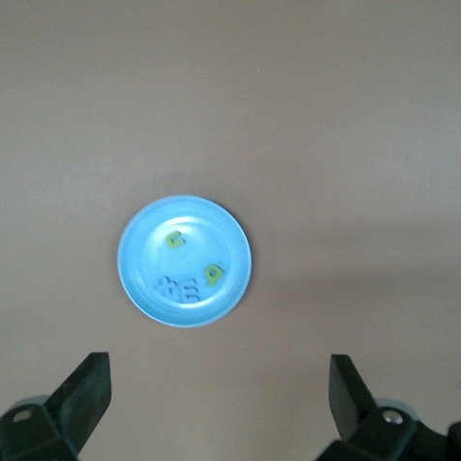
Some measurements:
The blue plate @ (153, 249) lies ahead of the gripper tips, along the gripper axis, by 414 mm.
Getting the TCP in line with the blue plate takes 130 mm left and 3 mm up.
